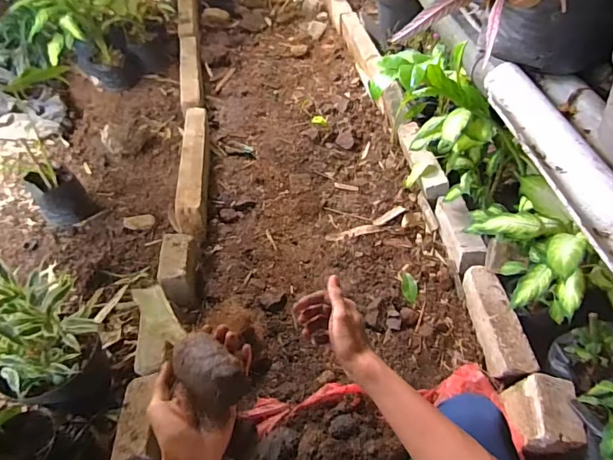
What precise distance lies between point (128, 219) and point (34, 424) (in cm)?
68.1

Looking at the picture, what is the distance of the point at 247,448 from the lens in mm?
968

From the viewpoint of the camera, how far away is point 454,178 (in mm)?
1297

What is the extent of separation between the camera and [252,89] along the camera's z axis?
2.014m

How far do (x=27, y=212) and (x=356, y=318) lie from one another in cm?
143.3

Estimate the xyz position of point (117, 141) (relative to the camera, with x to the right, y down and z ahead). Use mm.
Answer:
(-712, -336, 1753)

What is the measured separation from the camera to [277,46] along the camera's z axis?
7.296ft

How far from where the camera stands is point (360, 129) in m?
1.749

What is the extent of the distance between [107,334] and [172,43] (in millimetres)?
1629

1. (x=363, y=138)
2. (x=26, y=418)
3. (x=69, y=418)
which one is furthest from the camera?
(x=363, y=138)

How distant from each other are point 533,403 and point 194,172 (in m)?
1.142

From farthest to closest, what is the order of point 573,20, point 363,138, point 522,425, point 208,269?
point 363,138 > point 208,269 > point 522,425 > point 573,20

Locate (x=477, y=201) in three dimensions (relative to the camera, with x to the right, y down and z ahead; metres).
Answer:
(0.479, -0.081, 1.189)

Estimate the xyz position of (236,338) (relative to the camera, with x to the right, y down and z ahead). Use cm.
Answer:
(-17.0, 27.1, 111.7)

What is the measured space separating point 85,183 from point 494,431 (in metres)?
1.584

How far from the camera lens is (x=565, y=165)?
474 millimetres

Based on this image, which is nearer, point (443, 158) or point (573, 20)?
point (573, 20)

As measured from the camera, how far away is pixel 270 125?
1838mm

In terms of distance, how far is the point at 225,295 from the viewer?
127.9 centimetres

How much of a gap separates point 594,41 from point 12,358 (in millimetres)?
1183

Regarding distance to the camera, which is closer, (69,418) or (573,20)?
(573,20)

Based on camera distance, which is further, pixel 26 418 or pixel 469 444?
pixel 26 418

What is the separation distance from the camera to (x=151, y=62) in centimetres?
222.8
